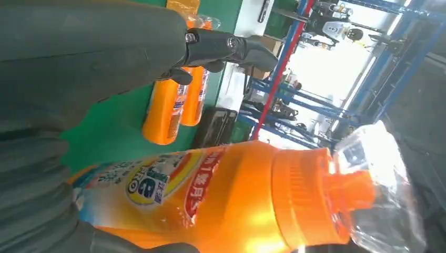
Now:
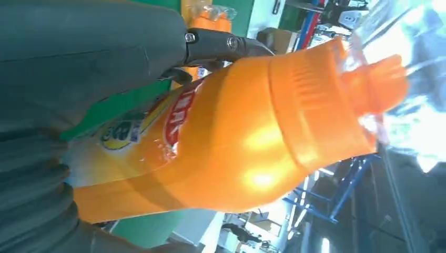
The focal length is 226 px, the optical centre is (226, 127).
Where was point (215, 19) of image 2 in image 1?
hidden
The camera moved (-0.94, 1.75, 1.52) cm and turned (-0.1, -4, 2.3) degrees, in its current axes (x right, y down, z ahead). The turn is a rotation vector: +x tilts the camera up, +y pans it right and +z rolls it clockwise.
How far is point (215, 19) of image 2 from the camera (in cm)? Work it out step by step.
Match in image 1: hidden, so can't triangulate
Estimated depth ≈ 49.2 cm
